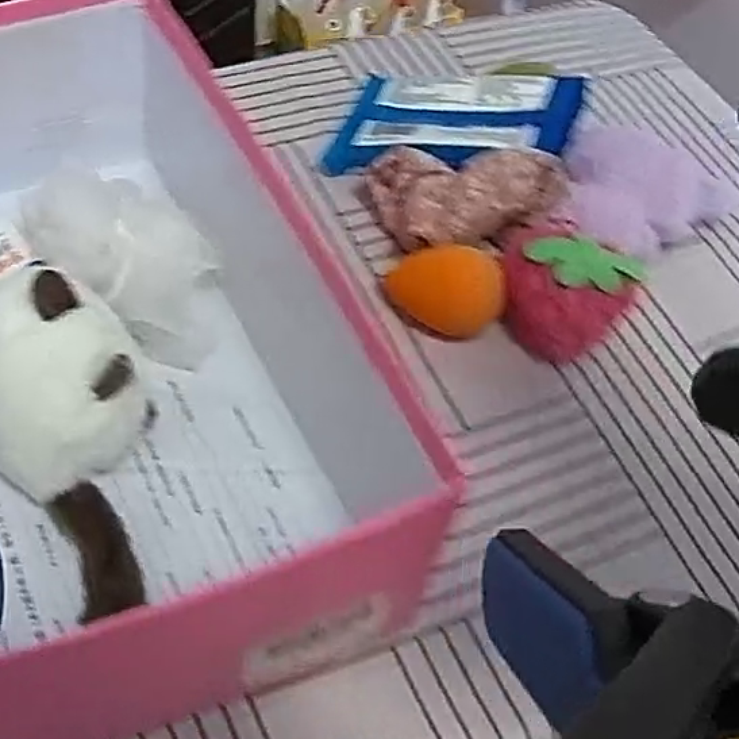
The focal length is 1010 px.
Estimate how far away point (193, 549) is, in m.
0.371
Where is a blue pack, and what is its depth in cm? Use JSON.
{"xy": [453, 112], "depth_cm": 50.3}
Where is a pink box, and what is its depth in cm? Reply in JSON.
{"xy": [401, 399], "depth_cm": 30.0}
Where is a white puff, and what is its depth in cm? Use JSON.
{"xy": [120, 241], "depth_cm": 41.8}
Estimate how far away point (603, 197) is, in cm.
46.2
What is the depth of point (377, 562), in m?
0.282
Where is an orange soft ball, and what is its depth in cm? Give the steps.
Position in the image: (446, 285)
Opposite edges: (383, 292), (505, 292)
Size in pixels = 505 - 383 = 122 px
Physical size ~ 5.4 cm
Distance = focal length * physical size / size in pixels = 1010 * 5.4 / 122 = 44.7 cm
